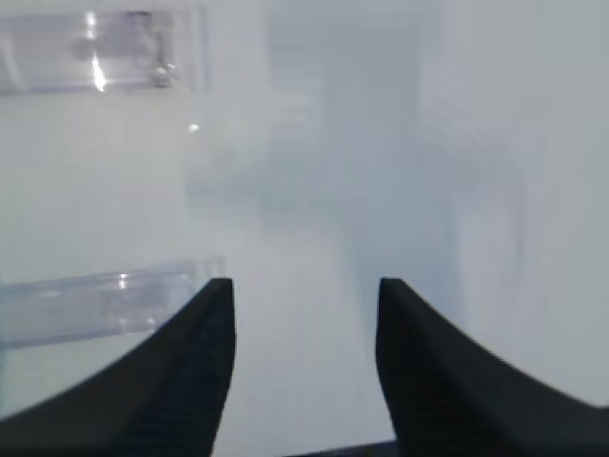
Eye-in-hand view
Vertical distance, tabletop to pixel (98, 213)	0mm
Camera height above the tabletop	231mm
